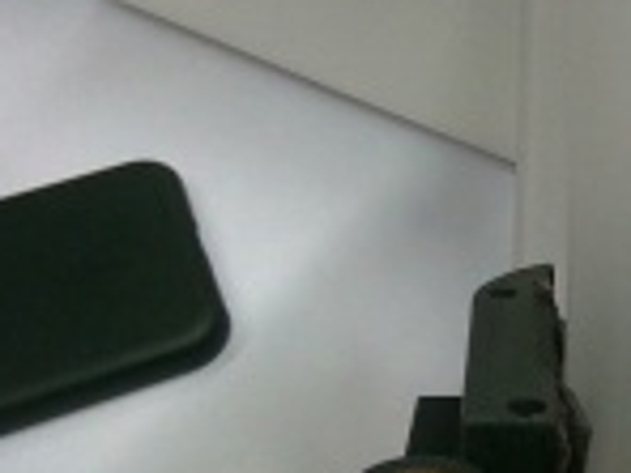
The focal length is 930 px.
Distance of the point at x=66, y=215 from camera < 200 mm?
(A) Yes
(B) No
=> B
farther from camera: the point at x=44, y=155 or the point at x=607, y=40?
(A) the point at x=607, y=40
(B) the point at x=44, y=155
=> B
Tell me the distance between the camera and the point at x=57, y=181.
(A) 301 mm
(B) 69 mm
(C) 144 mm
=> A
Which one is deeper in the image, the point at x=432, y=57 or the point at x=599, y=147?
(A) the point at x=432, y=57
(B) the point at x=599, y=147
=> A
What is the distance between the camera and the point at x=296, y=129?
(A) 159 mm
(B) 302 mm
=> B
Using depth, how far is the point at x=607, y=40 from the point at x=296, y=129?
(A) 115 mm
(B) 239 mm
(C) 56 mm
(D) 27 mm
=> B
